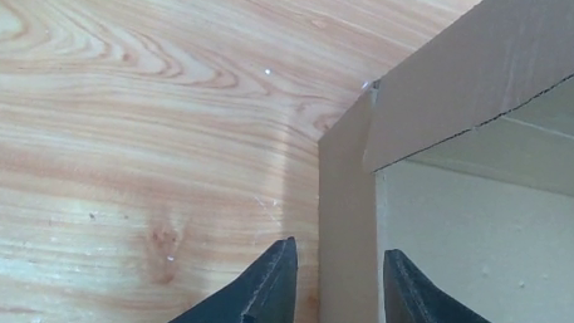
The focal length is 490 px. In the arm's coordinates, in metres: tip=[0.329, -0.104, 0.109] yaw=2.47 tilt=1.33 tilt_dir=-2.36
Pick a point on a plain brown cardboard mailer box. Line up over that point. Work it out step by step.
Plain brown cardboard mailer box: pixel (521, 155)
Spot straight below the gripper: (244, 309)
Gap right in the image ≈ 0.153 m
Gap up in the image ≈ 0.105 m
Image right, in the arm's axes = (cos(yaw), sin(yaw)) = (cos(2.47), sin(2.47)) = (-0.783, 0.622)
Image up, in the arm's axes = (-sin(yaw), cos(yaw)) = (-0.622, -0.783)
Move = gap right × image right + gap up × image up = 0.153 × (-0.783, 0.622) + 0.105 × (-0.622, -0.783) = (-0.185, 0.013) m
Target = tip + move = (0.329, -0.104) + (-0.185, 0.013) = (0.144, -0.091) m
Distance to move = √((-0.185)² + 0.013²) = 0.185 m
Lined up to begin with (within 0.02 m)? 0.185 ≥ 0.02, so no
